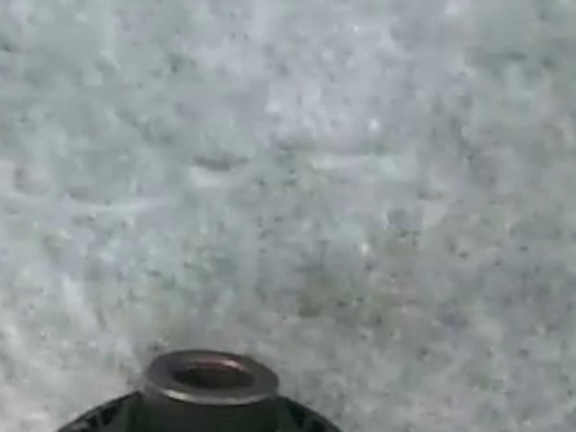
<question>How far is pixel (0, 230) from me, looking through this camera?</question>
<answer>0.124 meters</answer>
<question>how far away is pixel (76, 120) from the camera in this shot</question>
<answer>0.124 meters</answer>
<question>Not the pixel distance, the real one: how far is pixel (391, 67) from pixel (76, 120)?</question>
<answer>0.048 meters</answer>
